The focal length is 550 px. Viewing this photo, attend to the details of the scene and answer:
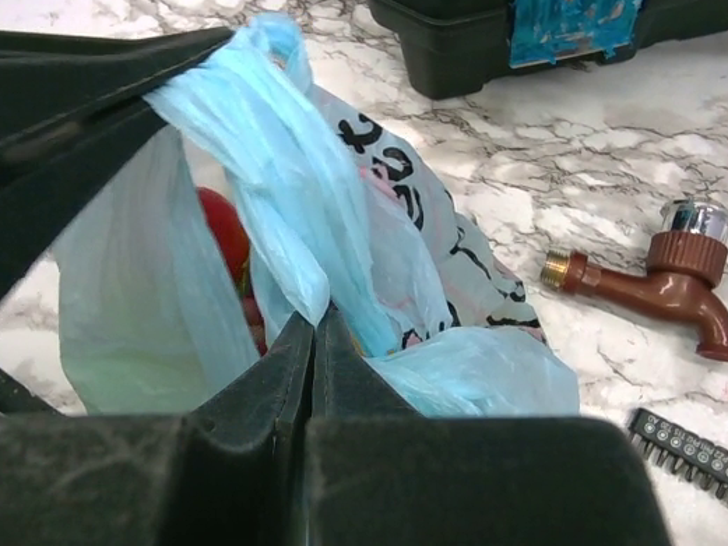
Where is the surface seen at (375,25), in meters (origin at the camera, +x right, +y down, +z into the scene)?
(0.009, -0.193, 0.420)

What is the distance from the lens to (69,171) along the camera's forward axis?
0.400 ft

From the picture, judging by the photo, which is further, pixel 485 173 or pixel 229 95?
pixel 485 173

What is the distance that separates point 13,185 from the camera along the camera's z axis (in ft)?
0.362

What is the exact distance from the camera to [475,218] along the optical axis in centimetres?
36.0

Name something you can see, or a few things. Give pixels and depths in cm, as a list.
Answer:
- bag [310,179]: 13.8 cm

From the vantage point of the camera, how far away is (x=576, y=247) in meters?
0.343

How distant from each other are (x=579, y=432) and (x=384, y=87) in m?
0.396

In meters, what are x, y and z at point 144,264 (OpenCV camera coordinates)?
(-0.081, -0.003, 0.199)

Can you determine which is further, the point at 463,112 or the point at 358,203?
the point at 463,112

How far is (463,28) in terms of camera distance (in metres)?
0.282

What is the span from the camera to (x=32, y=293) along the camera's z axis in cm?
40.4

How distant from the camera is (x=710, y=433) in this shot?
0.301m

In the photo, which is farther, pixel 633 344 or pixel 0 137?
pixel 633 344

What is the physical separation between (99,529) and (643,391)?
13.17 inches

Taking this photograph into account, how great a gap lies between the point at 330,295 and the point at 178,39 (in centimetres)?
8.1

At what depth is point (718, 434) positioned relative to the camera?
0.301 meters

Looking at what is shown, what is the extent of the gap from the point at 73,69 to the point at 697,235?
303mm
